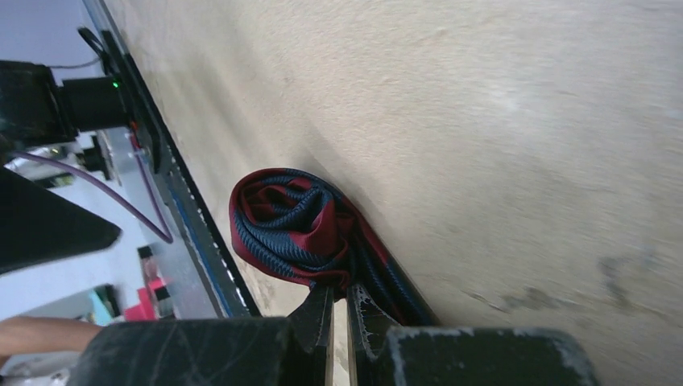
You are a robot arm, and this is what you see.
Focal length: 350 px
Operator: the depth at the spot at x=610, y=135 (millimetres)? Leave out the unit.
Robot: 68
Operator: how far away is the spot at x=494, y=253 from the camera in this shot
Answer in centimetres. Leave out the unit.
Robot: 9.7
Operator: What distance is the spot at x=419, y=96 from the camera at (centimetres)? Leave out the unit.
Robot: 10.2
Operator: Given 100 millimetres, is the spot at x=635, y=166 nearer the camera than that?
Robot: yes
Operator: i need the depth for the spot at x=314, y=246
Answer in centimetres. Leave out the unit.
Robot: 12.1
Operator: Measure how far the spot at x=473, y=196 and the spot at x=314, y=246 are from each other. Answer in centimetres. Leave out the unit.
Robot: 5.5
